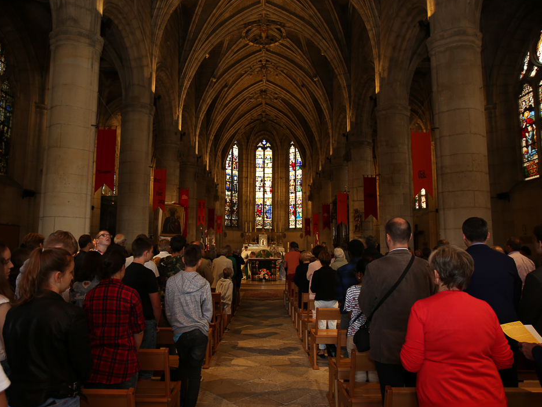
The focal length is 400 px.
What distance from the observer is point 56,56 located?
775 cm

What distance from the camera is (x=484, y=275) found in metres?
2.97

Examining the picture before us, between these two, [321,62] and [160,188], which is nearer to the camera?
[160,188]

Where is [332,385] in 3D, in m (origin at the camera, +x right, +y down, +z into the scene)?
(0.62, 1.82, 4.04)

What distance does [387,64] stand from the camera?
41.4 ft

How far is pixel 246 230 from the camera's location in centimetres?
3528

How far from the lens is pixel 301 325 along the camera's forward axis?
23.3 ft

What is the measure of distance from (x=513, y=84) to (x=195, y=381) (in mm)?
14001

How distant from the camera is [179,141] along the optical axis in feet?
59.0

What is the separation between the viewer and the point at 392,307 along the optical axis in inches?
106

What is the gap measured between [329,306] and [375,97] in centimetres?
1042

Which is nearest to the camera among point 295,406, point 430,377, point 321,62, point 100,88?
point 430,377

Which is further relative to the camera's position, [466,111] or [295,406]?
[466,111]

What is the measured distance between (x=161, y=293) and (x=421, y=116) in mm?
18165

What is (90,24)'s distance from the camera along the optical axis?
8.14 meters

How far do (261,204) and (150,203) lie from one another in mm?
14495

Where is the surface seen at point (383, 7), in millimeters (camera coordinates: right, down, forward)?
(3604, -6273, 13025)

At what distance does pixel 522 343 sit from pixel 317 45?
2021 cm

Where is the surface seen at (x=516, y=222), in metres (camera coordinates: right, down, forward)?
(7.61, 0.60, 12.69)

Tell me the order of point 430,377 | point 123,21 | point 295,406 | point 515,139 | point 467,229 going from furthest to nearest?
point 515,139 → point 123,21 → point 295,406 → point 467,229 → point 430,377

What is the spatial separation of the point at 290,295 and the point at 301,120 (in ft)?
78.2

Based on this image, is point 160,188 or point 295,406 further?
point 160,188

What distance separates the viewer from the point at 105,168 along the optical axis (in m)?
9.99
